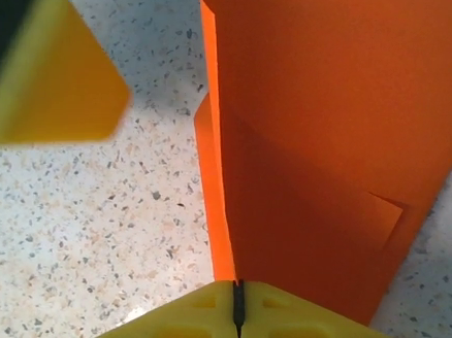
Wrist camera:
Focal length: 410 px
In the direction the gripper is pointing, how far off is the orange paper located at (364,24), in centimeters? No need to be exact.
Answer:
around 8 centimeters
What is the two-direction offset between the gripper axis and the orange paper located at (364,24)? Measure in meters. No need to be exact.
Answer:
0.04 meters right, 0.05 meters up
